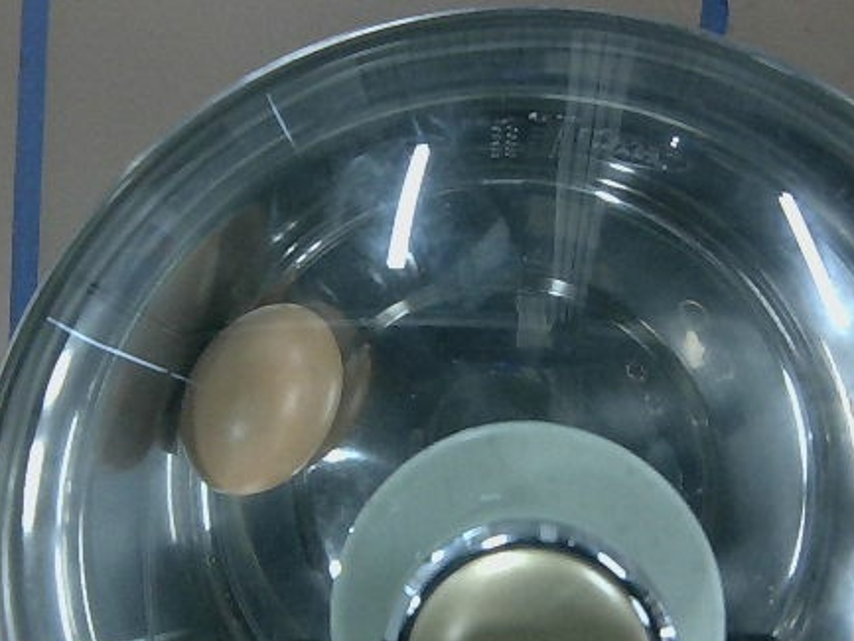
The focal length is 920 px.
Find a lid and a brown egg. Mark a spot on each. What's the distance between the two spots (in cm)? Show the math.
Lid: pixel (618, 233), depth ≈ 26.7 cm
Brown egg: pixel (263, 391), depth ≈ 25.8 cm
Gap in the image plane ≈ 11.1 cm
Depth gap = 26.7 - 25.8 = 0.9 cm
Distance = √(gap in the image plane² + depth gap²) = √(11.1² + 0.9²) = 11.1 cm
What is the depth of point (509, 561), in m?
0.137
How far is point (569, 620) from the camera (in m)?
0.136
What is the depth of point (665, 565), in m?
0.155
